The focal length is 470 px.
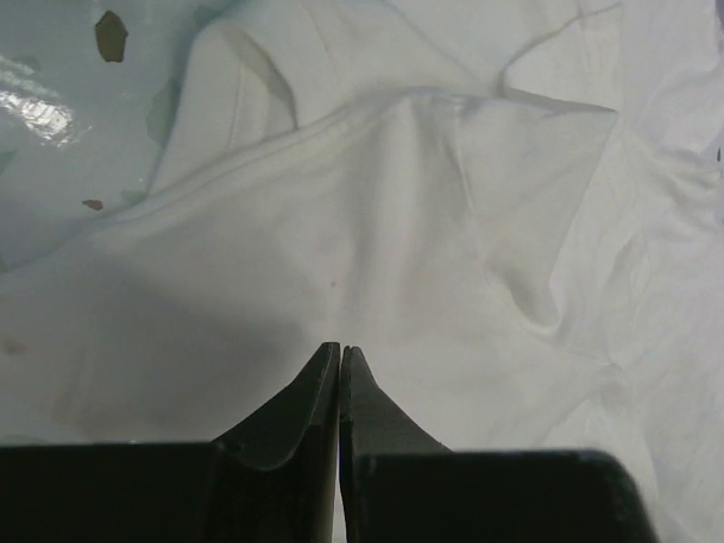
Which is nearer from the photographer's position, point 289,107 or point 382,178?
point 289,107

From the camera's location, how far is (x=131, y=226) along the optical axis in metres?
0.14

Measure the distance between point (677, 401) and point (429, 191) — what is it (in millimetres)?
315

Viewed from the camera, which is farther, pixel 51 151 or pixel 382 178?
pixel 382 178

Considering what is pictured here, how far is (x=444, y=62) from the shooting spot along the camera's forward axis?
19.8cm

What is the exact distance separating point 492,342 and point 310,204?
0.12 m

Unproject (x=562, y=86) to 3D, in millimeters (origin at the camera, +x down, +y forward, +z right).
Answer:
(-97, 241, 105)

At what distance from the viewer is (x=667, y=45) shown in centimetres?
28.8

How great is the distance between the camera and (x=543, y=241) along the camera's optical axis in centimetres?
25.0

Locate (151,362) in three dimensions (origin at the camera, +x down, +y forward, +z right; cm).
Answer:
(3.0, 15.2, -7.0)

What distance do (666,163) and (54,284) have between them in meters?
0.35

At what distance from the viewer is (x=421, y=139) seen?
0.649 ft

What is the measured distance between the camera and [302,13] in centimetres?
16.3

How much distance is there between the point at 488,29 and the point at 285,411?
19.5 cm

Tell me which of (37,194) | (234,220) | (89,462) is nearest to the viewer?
(89,462)

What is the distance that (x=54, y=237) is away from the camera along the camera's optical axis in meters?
0.13

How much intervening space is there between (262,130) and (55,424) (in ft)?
0.38

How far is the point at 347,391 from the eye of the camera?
10.3cm

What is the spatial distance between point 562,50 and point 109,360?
249 millimetres

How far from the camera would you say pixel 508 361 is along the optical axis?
0.25m

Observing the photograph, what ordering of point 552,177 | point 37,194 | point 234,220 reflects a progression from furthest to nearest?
point 552,177 → point 234,220 → point 37,194

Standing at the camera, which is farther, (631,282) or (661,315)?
(661,315)

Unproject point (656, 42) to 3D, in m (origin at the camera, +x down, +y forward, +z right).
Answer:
(-0.140, 0.281, 0.180)
